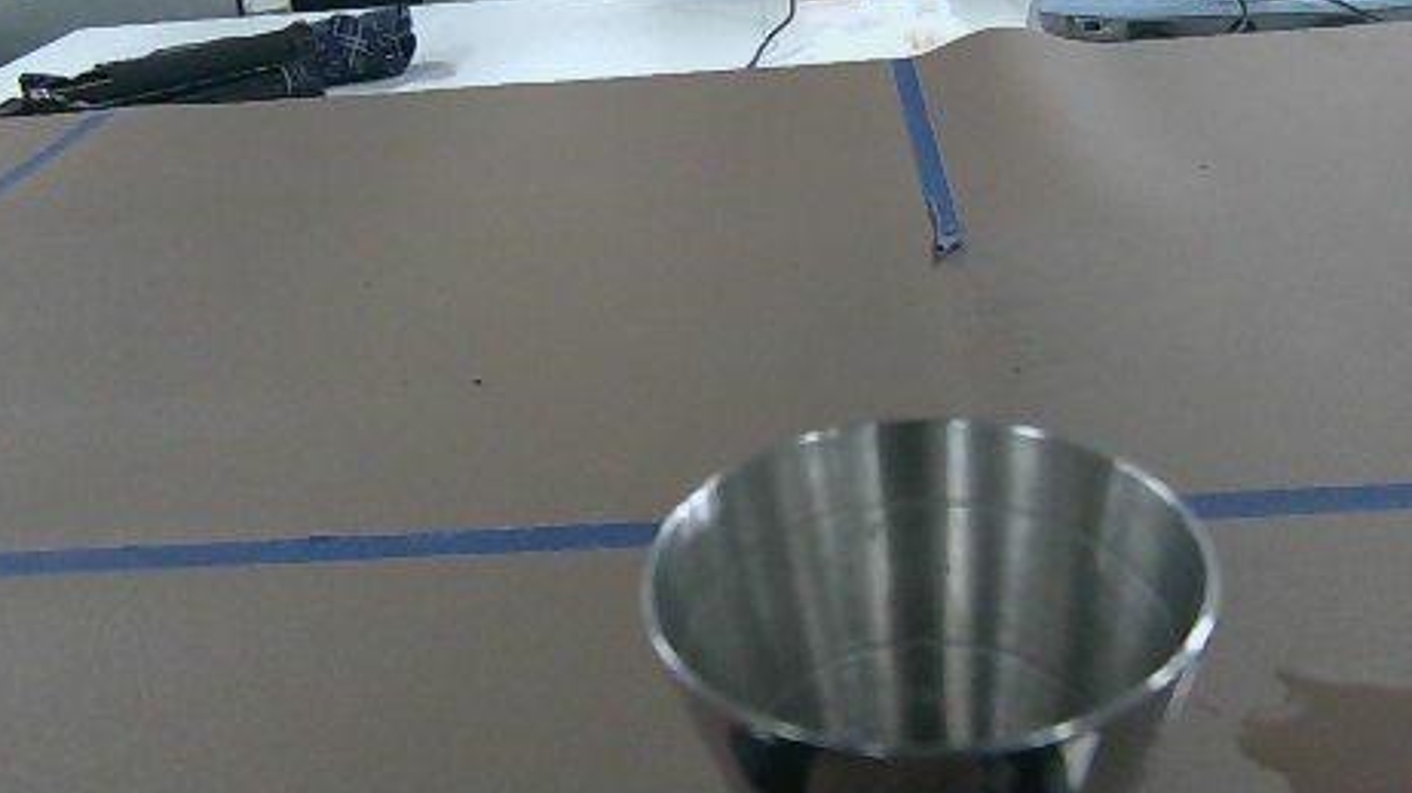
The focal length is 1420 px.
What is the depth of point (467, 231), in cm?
53.0
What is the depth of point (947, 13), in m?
1.14
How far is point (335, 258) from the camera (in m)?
0.52
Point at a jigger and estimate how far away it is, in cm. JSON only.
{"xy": [929, 632], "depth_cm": 14.0}
